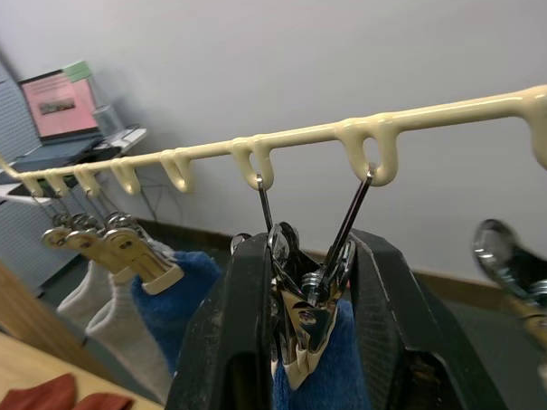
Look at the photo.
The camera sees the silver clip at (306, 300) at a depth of 9 centimetres.
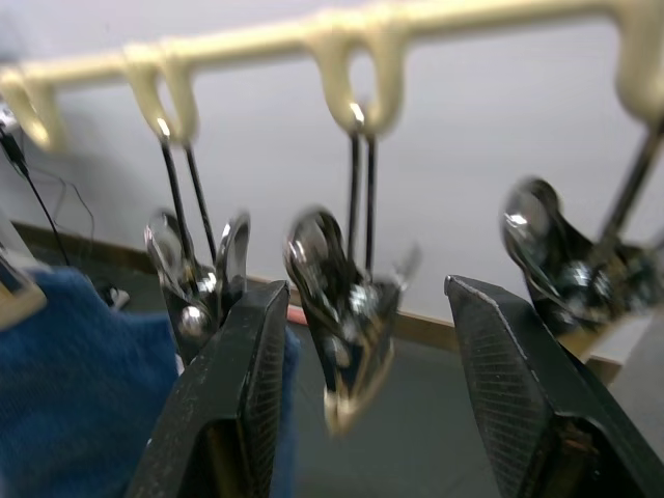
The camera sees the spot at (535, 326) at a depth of 7 centimetres.
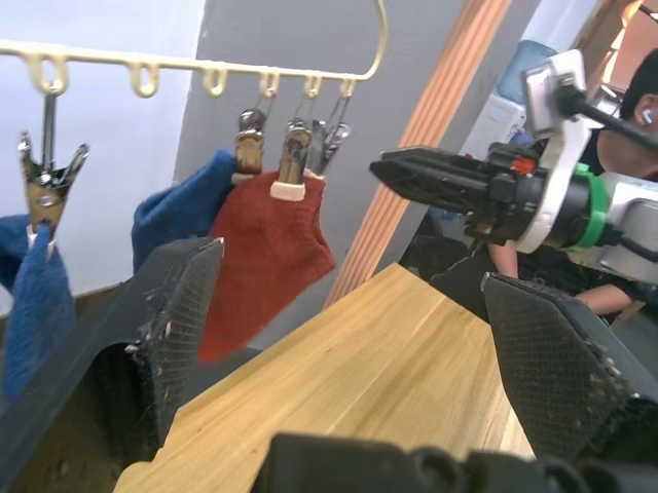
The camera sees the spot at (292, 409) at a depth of 36 centimetres.
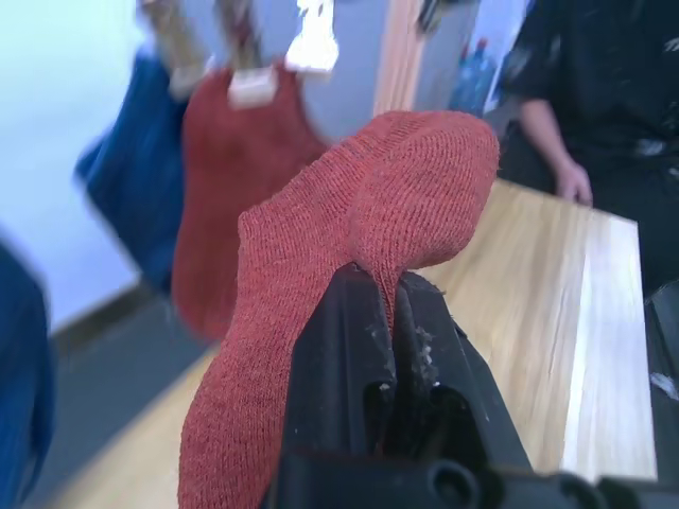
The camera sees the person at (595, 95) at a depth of 87 centimetres.
